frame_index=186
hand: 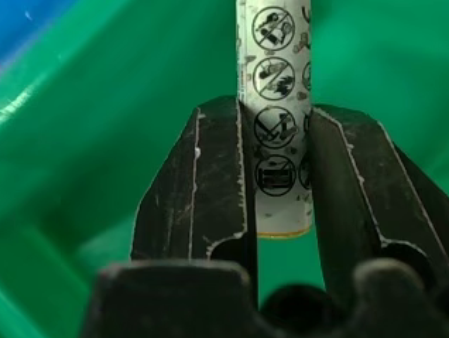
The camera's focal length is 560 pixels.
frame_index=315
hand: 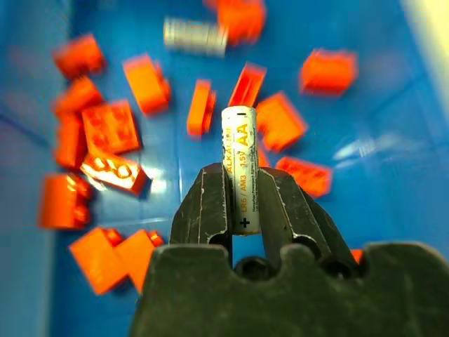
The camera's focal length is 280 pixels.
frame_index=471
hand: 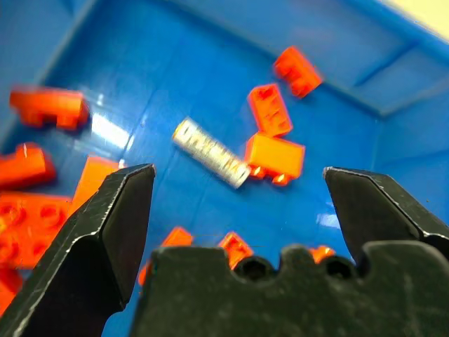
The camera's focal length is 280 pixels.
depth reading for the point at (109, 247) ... 6.1 cm
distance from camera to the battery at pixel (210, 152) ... 15.9 cm
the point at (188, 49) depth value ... 18.3 cm
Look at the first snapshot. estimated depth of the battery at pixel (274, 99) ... 10.4 cm
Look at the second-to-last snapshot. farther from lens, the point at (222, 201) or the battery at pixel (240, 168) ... the battery at pixel (240, 168)
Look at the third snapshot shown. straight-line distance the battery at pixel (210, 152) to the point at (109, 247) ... 10.3 cm
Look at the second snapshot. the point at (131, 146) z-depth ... 17.6 cm
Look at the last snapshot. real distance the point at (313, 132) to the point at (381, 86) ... 5.4 cm
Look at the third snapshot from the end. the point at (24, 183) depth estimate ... 17.0 cm
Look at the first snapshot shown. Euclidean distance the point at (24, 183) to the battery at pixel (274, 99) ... 9.8 cm
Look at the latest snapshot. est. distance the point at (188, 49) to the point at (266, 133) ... 7.6 cm
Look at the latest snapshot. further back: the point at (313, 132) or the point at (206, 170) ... the point at (313, 132)
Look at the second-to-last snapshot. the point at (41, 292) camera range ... 14.7 cm
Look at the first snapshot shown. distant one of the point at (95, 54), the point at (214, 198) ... the point at (95, 54)
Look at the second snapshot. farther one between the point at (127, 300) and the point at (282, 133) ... the point at (282, 133)
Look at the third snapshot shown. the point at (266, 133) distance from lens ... 17.2 cm
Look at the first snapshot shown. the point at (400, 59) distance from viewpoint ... 19.0 cm
